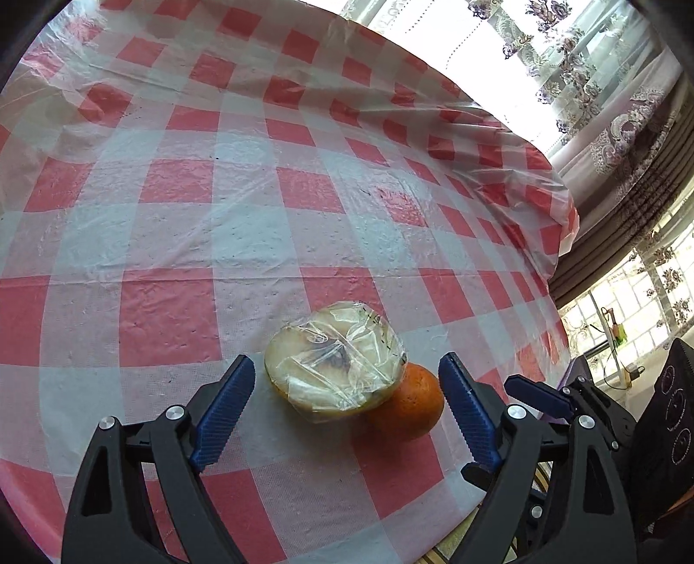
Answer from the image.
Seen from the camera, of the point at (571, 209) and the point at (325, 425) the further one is the point at (571, 209).
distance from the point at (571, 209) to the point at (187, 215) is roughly 0.601 m
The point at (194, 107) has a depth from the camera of 0.214 m.
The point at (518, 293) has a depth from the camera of 0.343 m.
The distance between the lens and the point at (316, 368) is 0.112 m.
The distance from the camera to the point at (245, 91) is 0.266 m.
